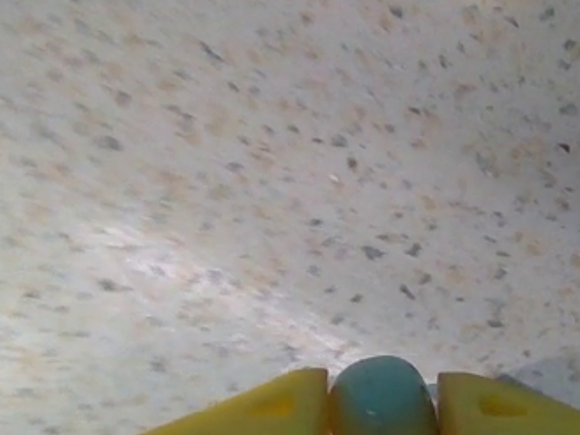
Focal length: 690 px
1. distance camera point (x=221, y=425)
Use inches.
3.1 in or so.
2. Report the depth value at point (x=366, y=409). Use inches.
I'd estimate 3.5 in.
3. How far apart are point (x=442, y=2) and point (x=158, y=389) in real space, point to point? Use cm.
Estimated: 12.0 cm.
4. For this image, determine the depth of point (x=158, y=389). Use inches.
Close to 7.4 in.
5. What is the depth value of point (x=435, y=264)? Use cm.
It's 15.6 cm away.
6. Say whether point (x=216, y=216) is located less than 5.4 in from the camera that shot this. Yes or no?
no
